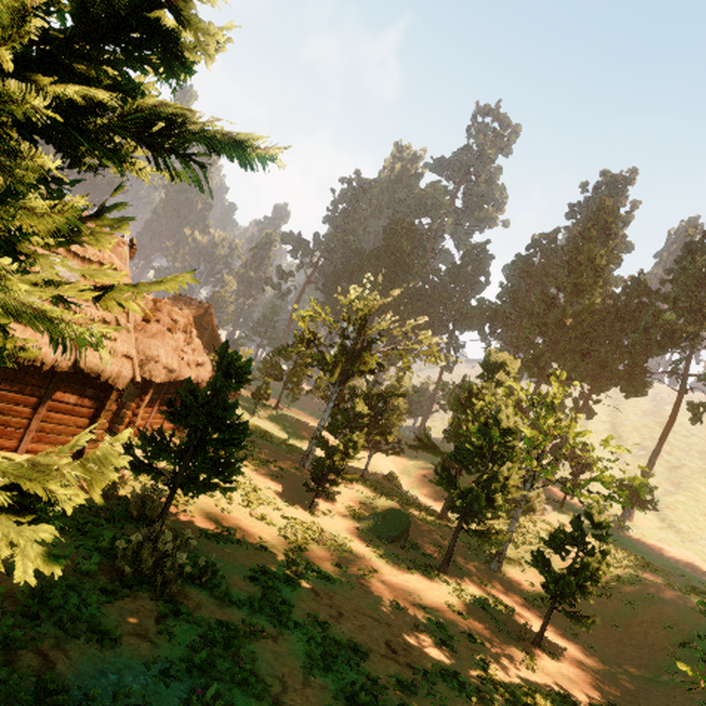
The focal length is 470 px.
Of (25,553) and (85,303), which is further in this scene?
(85,303)

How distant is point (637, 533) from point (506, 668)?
1251 inches

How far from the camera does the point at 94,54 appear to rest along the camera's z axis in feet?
10.6

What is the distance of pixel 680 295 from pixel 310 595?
4963 centimetres

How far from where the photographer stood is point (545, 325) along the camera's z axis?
52.3 m

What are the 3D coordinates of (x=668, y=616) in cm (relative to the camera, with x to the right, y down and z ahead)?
(1607, 1344, 2302)

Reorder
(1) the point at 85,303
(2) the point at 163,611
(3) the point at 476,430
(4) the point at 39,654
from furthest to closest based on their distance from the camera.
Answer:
(3) the point at 476,430, (1) the point at 85,303, (2) the point at 163,611, (4) the point at 39,654

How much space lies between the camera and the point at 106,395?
1693 centimetres

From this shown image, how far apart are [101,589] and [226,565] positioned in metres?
4.43

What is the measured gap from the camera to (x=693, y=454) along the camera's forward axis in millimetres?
68446

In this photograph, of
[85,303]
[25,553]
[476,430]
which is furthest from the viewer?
[476,430]

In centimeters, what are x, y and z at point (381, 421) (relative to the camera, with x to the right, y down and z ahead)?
(240, 567, 3808)

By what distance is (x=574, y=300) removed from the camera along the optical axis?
5352 cm

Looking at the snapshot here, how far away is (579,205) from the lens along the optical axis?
65.8 meters

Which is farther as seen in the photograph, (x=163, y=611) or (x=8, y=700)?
(x=163, y=611)

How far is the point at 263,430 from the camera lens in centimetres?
3777

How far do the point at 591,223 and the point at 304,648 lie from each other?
177 ft

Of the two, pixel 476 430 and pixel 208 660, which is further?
pixel 476 430

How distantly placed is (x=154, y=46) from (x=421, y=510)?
35218 millimetres

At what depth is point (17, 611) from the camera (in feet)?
28.9

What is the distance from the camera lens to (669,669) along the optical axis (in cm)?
1997

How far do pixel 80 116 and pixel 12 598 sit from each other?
392 inches

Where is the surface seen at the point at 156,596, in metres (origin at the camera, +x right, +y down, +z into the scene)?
(-4.66, 5.84, 11.19)
